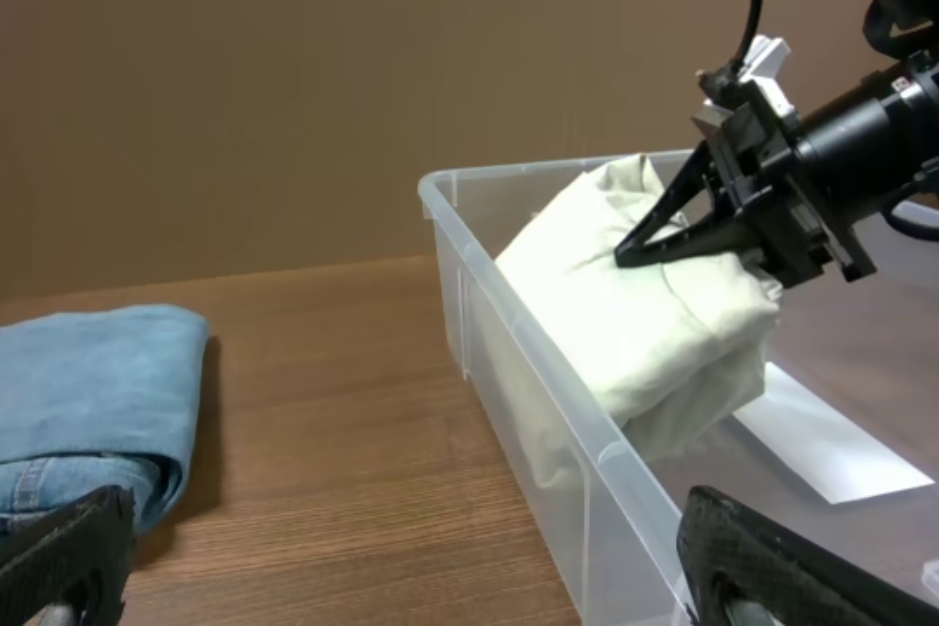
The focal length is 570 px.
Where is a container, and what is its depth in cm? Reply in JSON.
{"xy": [868, 341], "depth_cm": 43.9}
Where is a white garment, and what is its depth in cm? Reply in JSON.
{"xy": [659, 327], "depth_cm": 26.5}
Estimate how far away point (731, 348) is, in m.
0.25
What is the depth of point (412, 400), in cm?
40.3
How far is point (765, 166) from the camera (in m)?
0.25
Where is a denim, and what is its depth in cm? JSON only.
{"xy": [59, 416], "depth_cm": 33.3}
